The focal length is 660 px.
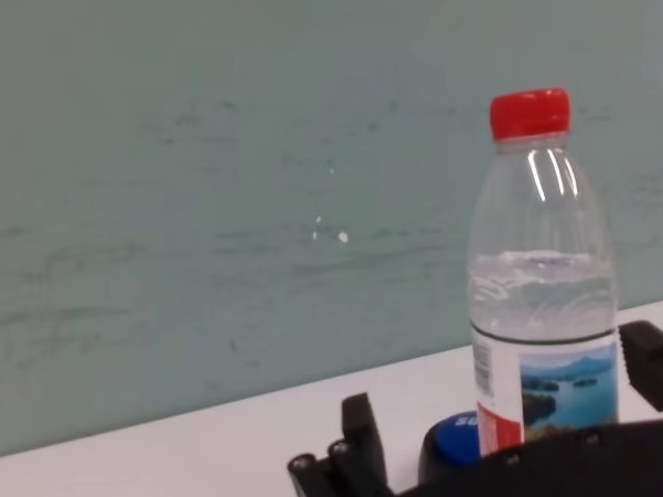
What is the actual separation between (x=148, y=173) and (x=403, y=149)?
0.217m

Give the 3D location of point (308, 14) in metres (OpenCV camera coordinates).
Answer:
(-0.018, -0.184, 0.528)

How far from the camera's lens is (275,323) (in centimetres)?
56.0

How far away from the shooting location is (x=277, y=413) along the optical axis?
1.715 feet

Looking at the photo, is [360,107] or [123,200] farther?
[360,107]

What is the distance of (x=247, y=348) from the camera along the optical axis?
0.554m

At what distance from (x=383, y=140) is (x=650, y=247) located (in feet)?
1.122

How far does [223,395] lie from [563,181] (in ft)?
1.201

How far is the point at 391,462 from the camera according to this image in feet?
1.428

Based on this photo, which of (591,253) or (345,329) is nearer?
(591,253)

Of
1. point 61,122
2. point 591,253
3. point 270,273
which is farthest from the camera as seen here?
point 270,273

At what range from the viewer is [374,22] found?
0.550 m

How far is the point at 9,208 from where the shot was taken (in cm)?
47.2

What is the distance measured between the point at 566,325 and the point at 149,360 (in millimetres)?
357

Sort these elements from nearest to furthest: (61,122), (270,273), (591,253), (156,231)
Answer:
(591,253)
(61,122)
(156,231)
(270,273)

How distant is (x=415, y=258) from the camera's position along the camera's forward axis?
23.73 inches

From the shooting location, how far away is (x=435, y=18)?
57.0 centimetres

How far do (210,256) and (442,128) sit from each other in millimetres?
235

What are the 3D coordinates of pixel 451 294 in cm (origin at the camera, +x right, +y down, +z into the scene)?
(11.4, 4.3, 62.4)

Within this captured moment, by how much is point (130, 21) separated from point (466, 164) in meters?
0.306

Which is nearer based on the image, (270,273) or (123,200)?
(123,200)

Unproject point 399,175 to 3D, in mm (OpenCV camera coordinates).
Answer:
(60, -65, 583)

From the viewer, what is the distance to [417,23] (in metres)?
0.565
